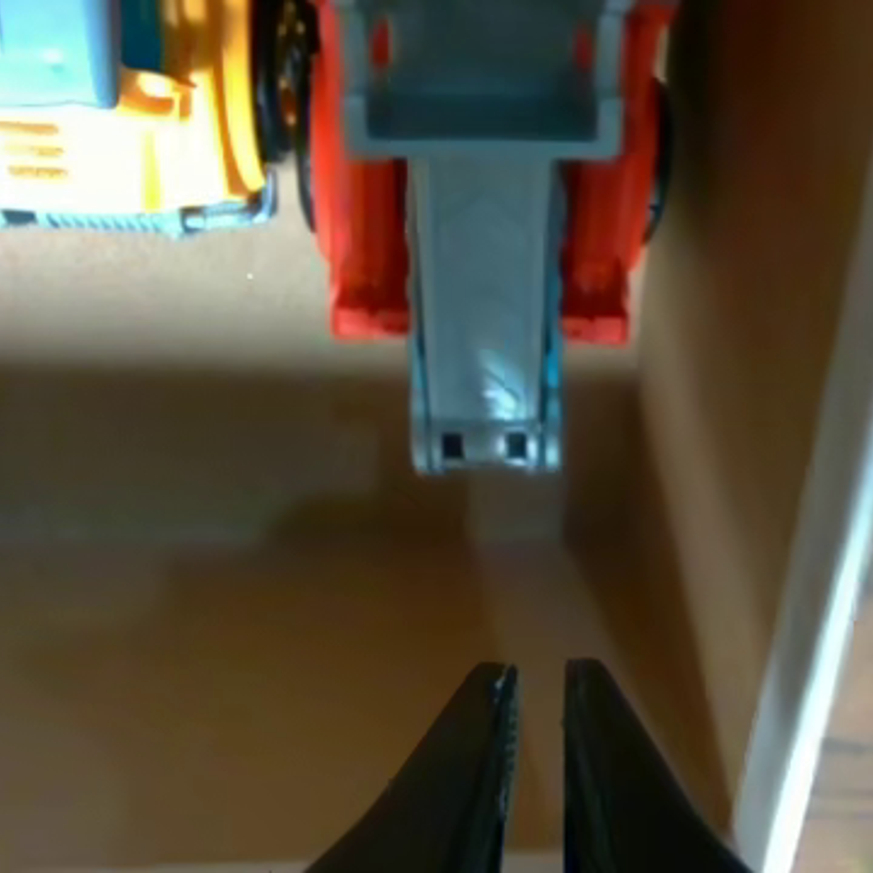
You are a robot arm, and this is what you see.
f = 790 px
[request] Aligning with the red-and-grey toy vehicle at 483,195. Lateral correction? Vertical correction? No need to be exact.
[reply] Move 1cm left and 6cm up.
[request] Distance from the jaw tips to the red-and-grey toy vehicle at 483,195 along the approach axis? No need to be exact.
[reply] 4cm from the fingertips.
